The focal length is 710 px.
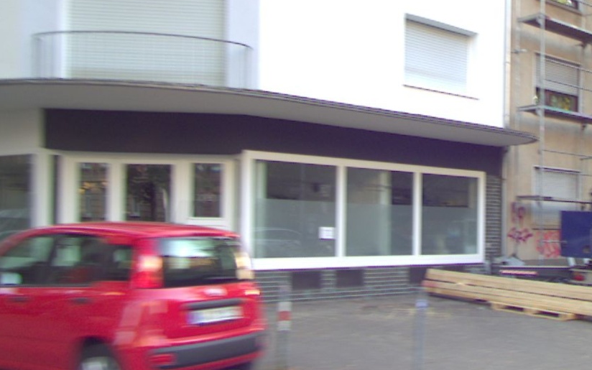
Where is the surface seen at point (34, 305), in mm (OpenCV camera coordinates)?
(-2198, 1006, 6527)

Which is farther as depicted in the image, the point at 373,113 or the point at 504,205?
the point at 504,205

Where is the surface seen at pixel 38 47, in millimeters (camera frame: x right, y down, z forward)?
(-4134, -2151, 12659)

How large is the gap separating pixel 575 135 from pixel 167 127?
1062 cm

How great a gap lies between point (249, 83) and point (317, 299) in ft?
12.9

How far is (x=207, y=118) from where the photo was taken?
1267 cm

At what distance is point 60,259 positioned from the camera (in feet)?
21.9

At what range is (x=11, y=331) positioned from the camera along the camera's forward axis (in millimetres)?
6722

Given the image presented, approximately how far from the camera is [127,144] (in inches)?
501

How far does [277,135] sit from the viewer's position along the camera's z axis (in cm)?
1299

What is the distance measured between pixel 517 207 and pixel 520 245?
40.5 inches

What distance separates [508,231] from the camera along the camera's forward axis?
53.3ft

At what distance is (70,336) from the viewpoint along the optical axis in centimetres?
618

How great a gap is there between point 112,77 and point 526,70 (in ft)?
31.1

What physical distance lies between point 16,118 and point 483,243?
31.5 ft

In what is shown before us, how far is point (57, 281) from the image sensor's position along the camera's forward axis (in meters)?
6.60

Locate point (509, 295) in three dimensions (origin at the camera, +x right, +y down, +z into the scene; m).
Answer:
(3.83, 1.91, 12.36)

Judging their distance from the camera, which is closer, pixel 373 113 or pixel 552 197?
pixel 373 113

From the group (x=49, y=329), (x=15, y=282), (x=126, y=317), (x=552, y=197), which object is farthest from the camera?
(x=552, y=197)

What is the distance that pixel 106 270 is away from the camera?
22.4 ft

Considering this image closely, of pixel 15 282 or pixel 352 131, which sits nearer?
pixel 15 282

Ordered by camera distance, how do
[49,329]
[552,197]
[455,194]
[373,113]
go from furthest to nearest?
[455,194]
[552,197]
[373,113]
[49,329]

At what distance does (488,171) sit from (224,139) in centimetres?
648
